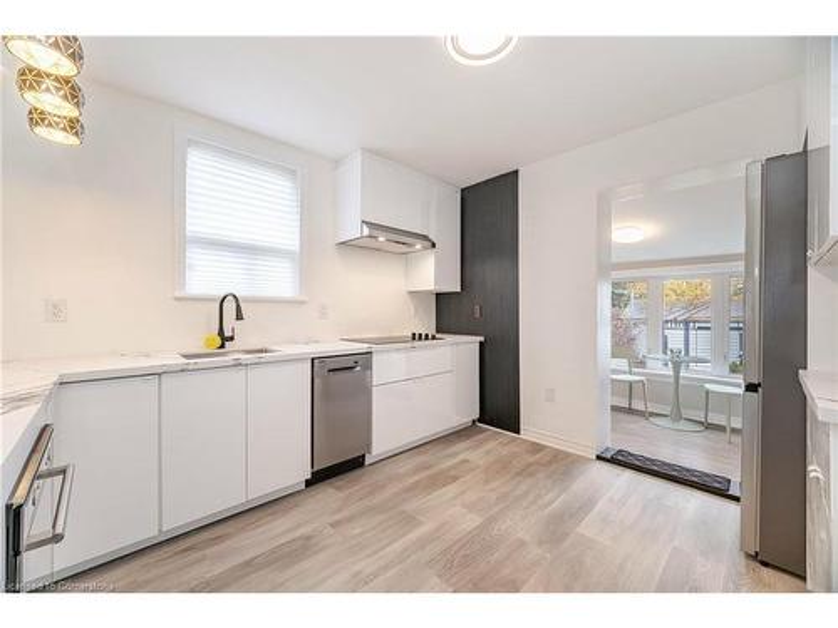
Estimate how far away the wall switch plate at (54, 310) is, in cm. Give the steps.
Edges: (55, 298), (55, 322)
Real span ≈ 12.7 cm
Apparent span = 322 - 298 = 24 px
Focal length ≈ 330 px
Distance = focal length · real span / apparent span = 330 · 12.7 / 24 = 174.6 cm
